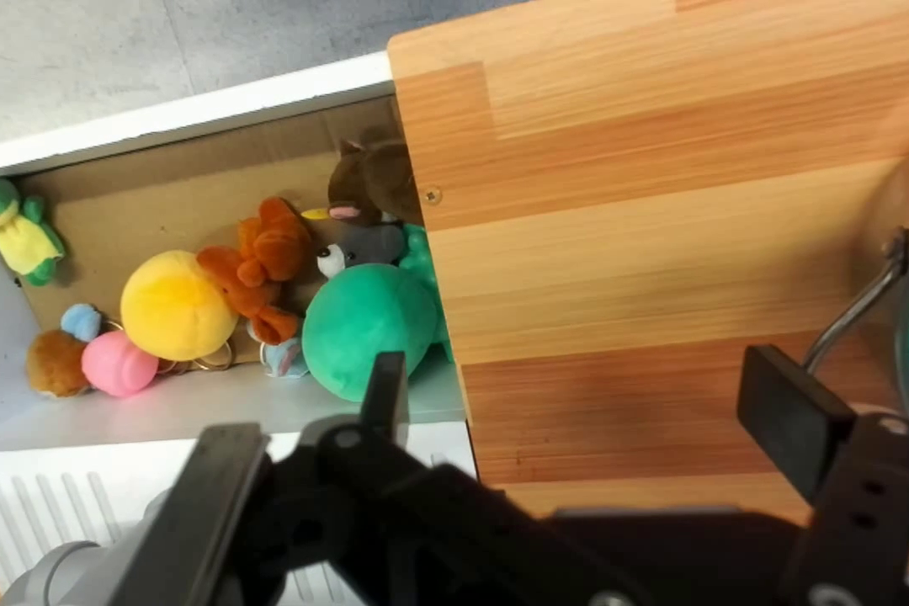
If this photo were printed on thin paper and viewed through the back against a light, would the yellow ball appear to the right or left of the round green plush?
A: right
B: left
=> A
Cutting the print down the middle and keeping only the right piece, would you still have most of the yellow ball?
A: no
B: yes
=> A
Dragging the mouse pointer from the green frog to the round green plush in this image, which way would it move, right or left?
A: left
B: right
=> B
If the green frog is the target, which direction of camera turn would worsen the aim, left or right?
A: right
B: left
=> A
